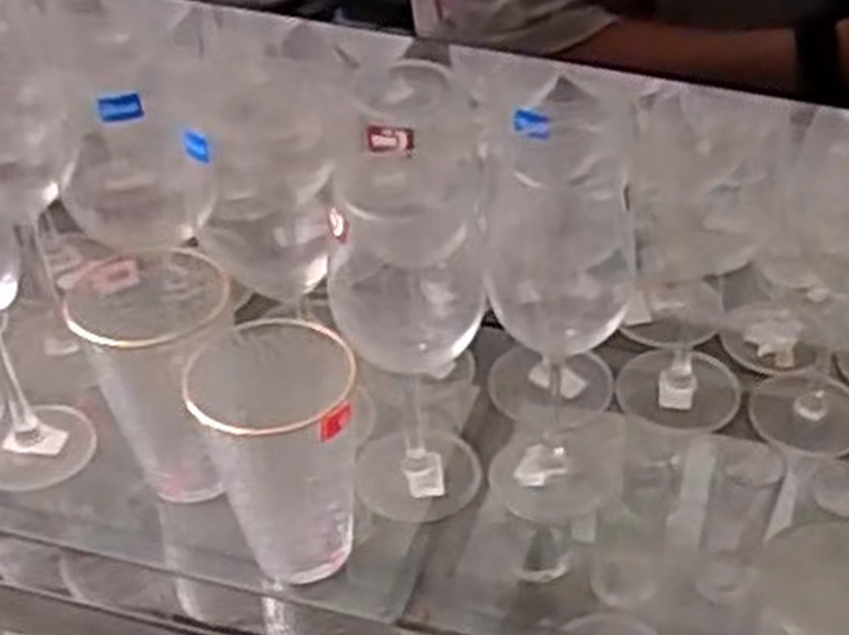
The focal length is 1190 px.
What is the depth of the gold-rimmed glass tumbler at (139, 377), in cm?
65.2
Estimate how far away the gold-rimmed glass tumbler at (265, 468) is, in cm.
62.7
